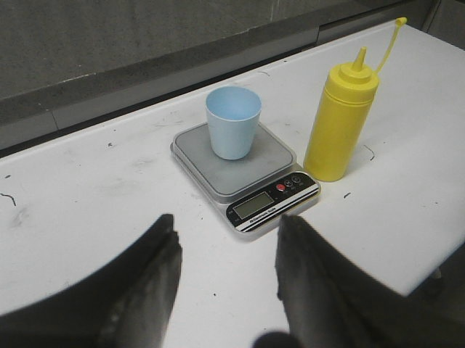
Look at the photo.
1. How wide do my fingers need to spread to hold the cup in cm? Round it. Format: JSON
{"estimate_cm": 6}
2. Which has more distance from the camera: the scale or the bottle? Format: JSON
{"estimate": "scale"}
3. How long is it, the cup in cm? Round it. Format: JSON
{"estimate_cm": 10}
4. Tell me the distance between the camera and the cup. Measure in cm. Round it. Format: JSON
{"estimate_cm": 50}
